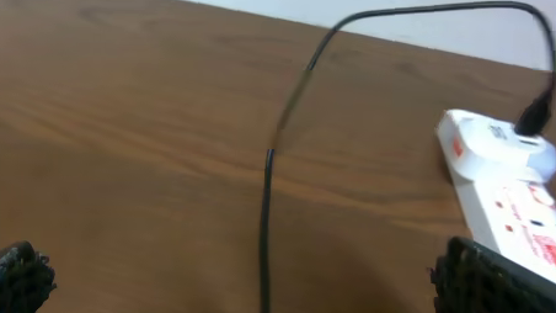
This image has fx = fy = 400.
is the white adapter more right than the gripper fingers
Reply YES or NO.

YES

Would the hand remain short of the white adapter following a 400 millimetres forward move along its axis? Reply YES or NO.

NO

